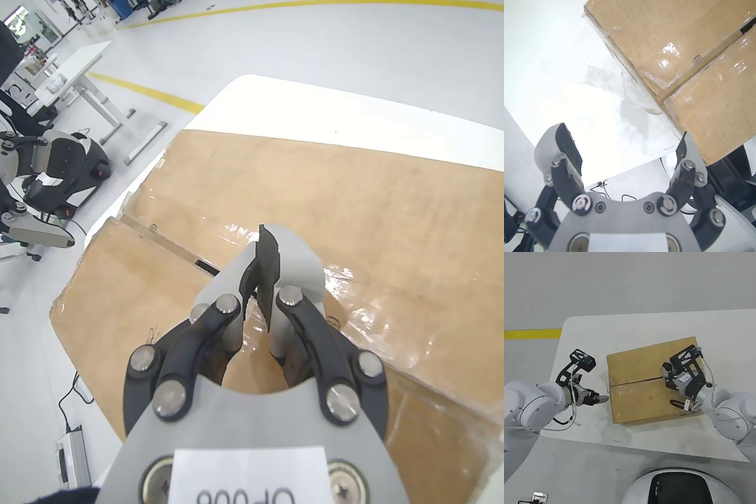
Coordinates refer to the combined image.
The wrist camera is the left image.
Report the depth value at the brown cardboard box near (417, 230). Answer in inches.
4.3
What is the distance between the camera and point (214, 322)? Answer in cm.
8.0
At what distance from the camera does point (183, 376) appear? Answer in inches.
2.5
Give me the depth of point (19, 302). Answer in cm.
167.8
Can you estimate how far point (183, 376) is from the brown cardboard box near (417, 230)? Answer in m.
0.121
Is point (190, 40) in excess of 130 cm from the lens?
yes
